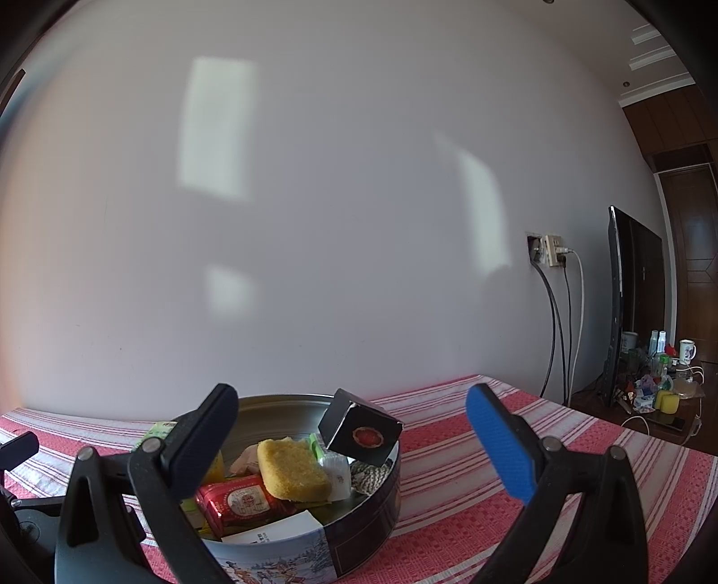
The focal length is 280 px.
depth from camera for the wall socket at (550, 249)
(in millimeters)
568 millimeters
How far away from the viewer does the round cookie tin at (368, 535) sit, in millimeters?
142 millimeters
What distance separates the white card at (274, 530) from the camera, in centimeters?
14.5 centimeters
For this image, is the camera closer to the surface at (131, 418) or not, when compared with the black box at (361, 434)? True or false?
false
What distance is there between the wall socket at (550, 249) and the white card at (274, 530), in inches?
30.8 inches
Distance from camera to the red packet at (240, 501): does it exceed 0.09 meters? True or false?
true
